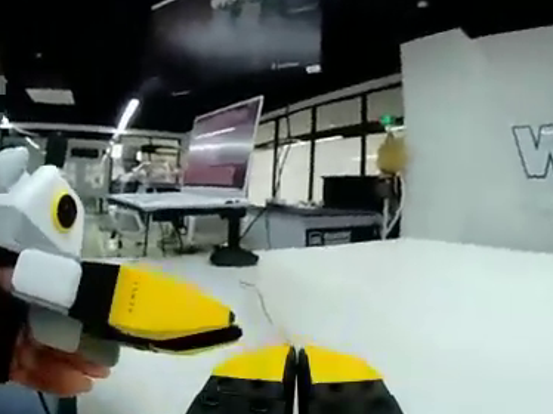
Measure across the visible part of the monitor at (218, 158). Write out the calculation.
True size: about 21.9 cm
Opposite edges: (213, 187), (228, 107)
Size in the image = sqrt((228 - 213)^2 + (187 - 107)^2) = 81 px
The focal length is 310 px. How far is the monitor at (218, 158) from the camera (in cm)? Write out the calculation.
Distance from the camera = focal length * true size / size in the image = 310 * 21.9 / 81 = 83.8 cm
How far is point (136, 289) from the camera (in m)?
0.12
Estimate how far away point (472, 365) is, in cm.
22.3
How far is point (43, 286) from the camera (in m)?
0.10
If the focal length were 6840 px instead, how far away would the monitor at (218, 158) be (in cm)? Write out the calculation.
Distance from the camera = focal length * true size / size in the image = 6840 * 21.9 / 81 = 1849.3 cm
